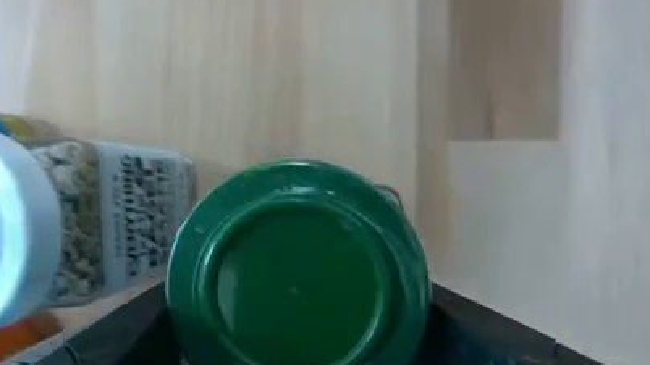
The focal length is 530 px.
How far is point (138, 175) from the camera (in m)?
0.153
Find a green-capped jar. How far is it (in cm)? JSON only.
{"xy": [299, 286], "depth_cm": 8.3}
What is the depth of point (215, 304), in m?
0.085
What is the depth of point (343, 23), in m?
0.188
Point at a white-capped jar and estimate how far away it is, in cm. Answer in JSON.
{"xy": [5, 228], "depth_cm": 10.4}
